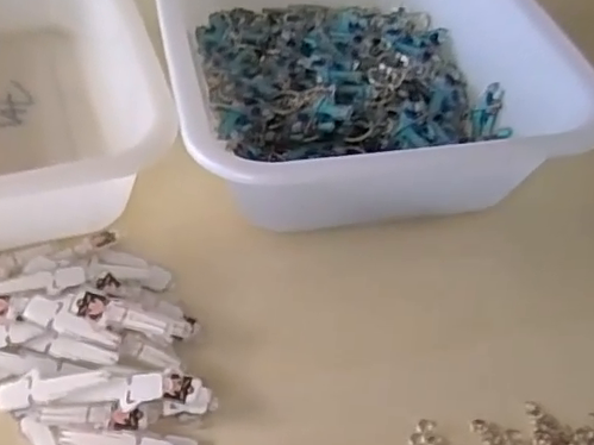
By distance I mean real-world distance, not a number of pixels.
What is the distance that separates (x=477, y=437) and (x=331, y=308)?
0.354ft

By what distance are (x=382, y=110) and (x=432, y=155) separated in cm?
8.9

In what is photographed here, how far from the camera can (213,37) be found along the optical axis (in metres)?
0.57

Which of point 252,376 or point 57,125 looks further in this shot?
point 57,125

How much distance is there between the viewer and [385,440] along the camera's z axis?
1.133 ft

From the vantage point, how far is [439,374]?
1.239ft

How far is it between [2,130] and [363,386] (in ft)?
1.08

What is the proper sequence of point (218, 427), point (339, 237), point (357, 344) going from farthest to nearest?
point (339, 237)
point (357, 344)
point (218, 427)

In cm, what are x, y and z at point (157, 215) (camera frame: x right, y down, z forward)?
(-8.9, -0.4, 43.3)

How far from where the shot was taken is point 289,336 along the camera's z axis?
0.39 metres

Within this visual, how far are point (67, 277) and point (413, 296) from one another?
0.674ft

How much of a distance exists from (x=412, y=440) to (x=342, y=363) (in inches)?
2.21

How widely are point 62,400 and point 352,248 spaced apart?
0.20m

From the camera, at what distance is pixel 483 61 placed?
532mm

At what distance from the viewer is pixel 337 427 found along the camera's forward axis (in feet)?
1.14

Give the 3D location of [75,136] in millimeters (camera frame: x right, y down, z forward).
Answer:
(-166, -65, 508)

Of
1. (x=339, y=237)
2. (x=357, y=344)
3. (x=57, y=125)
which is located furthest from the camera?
(x=57, y=125)

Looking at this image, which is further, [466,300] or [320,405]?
[466,300]

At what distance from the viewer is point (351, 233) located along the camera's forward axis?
450 mm

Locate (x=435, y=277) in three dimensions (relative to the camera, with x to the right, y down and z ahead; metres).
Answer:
(0.083, 0.034, 0.428)

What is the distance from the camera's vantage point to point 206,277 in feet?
1.37

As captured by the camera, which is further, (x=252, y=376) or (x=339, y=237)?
(x=339, y=237)

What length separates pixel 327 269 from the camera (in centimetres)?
43.0
